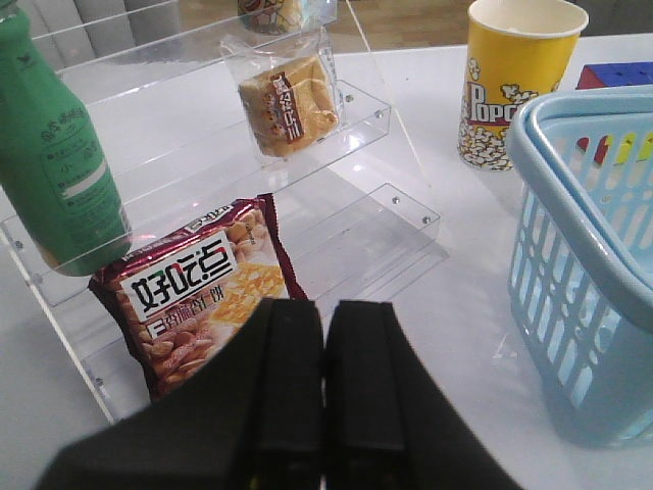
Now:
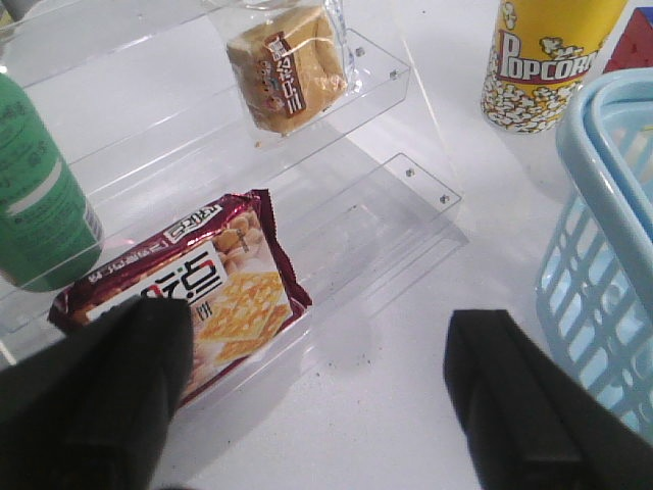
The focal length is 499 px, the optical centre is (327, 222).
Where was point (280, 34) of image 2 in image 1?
[282, 74]
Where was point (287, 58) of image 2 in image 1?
[288, 93]
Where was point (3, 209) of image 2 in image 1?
[60, 192]
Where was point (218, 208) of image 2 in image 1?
[230, 207]
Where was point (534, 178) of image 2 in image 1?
[506, 205]
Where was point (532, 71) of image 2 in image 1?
[496, 115]
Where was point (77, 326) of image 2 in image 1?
[111, 293]
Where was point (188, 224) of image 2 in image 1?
[204, 219]
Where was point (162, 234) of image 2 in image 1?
[183, 228]
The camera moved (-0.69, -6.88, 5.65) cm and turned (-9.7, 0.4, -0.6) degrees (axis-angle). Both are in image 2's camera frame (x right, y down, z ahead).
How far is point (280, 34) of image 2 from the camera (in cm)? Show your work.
In image 1: (282, 74)
Lens distortion: small
Without the rotation = (282, 74) rotated by (9.7, -0.4, 0.6) degrees = (277, -24)
Disparity in y = -24 − 34 = -58 px
Pixels from centre = -24 − 222 = -246 px
Depth = (focal length × move down − pixels from centre × move ahead) ÷ disparity = (499 × (-6.88) − (-246) × 5.65) ÷ (-58) = (-3433.12 − (-1389.9)) ÷ (-58) = -2043.22 ÷ (-58) = 35.2 cm
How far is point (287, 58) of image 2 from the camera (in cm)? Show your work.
In image 1: (288, 93)
Lens distortion: small
Without the rotation = (288, 93) rotated by (9.7, -0.4, 0.6) degrees = (284, -3)
Disparity in y = -3 − 58 = -61 px
Pixels from centre = -3 − 222 = -225 px
Depth = (focal length × move down − pixels from centre × move ahead) ÷ disparity = (499 × (-6.88) − (-225) × 5.65) ÷ (-61) = (-3433.12 − (-1271.25)) ÷ (-61) = -2161.87 ÷ (-61) = 35.4 cm
